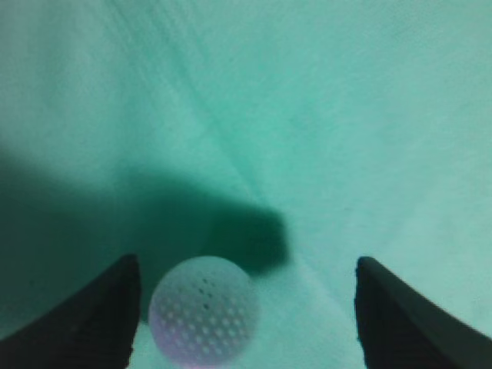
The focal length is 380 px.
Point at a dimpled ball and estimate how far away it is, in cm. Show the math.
Location: (204, 303)
Opposite edges: (149, 312), (257, 312)
Size in pixels = 257 - 149 = 108 px
Real size: about 4.2 cm
Distance = focal length * real size / size in pixels = 380 * 4.2 / 108 = 14.8 cm
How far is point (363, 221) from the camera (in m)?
0.178
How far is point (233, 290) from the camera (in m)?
0.145
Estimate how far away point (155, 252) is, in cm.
18.0
